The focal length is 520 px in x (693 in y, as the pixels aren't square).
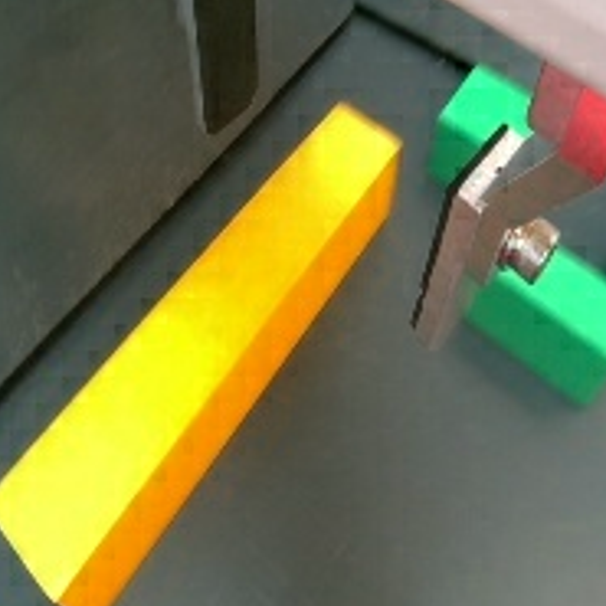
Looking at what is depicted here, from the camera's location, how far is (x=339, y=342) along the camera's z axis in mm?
237

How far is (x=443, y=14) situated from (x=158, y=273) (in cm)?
22.5

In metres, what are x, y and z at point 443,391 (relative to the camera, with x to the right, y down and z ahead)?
(0.062, 0.029, 0.228)

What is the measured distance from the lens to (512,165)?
0.11 metres

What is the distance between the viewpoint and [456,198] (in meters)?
0.11

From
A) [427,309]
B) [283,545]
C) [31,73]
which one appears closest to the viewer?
[427,309]

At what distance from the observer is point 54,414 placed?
0.21 metres

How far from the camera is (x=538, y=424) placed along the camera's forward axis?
0.22m

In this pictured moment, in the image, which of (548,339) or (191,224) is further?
(191,224)

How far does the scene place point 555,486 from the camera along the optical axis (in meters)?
0.21

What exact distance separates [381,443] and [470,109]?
14.2cm

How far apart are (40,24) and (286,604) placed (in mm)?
209

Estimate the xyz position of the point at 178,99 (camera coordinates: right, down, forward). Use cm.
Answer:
(-6.4, -7.9, 26.3)

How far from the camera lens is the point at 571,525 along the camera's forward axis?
203 millimetres

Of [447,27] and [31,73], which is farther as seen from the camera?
[447,27]

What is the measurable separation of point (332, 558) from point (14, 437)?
0.14 meters

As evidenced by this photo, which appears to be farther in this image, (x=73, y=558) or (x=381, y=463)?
(x=381, y=463)

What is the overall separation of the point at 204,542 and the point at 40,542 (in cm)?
5.9

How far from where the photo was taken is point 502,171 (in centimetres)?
10.9

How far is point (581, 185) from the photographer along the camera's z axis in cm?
9.5

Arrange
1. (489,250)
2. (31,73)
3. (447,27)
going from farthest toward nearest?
(447,27), (31,73), (489,250)

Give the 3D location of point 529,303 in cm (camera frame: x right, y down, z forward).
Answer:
(9.5, 0.0, 21.7)

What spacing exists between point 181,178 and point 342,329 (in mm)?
102
